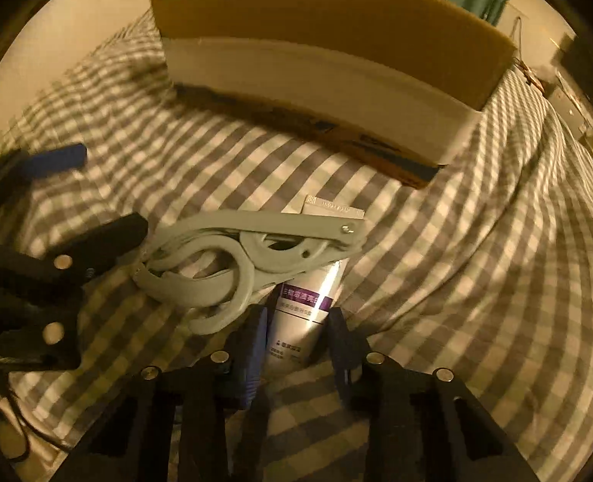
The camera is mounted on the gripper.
Find a white tube. Give the pixel, then the depth in millimeters.
Answer: [303, 313], 106 millimeters
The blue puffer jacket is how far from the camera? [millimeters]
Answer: Blue puffer jacket not visible
Which is closest to the camera between the point at [185, 91] and the point at [439, 267]?
Answer: point at [439, 267]
